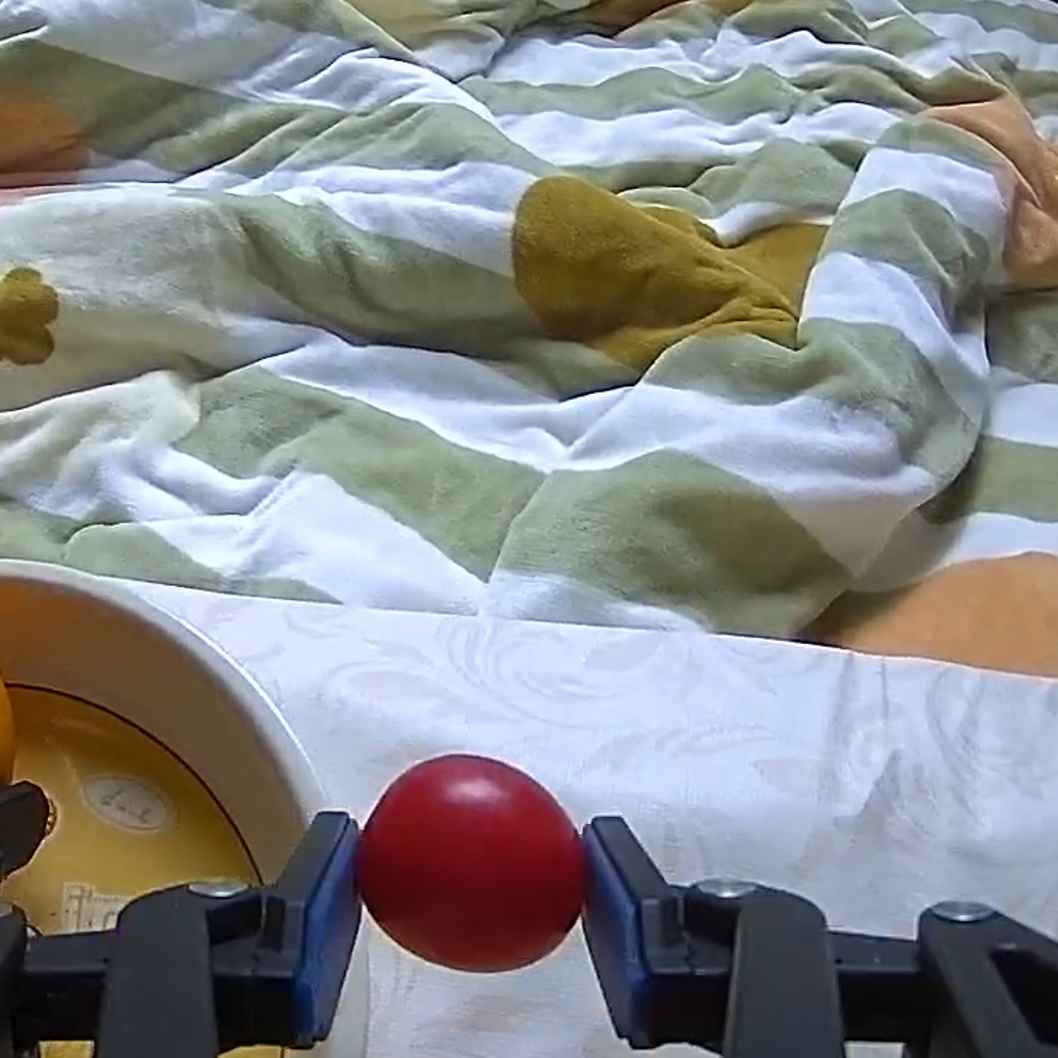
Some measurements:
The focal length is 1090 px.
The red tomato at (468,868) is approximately 1 in in width.
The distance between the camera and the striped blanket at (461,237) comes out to 22 in.
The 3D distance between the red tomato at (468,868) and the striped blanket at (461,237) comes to 20 in.
